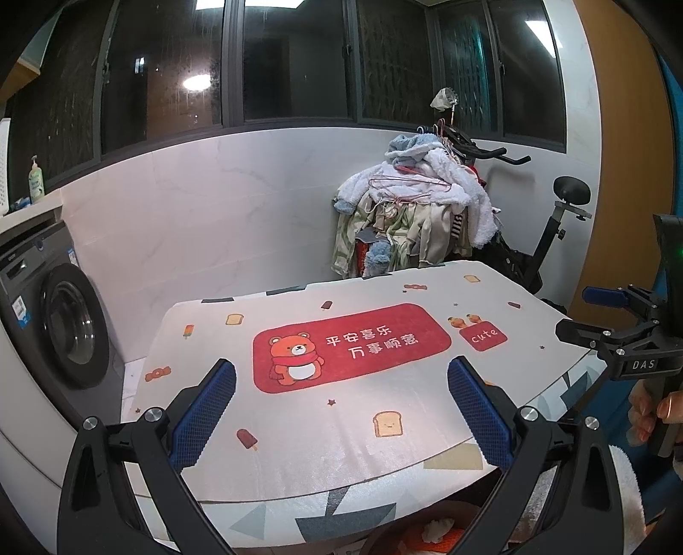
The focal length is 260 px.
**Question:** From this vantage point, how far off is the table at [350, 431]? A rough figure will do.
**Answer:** 326 mm.

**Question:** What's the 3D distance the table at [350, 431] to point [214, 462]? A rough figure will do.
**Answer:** 199 mm.

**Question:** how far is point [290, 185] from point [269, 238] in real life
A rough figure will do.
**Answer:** 287 mm.

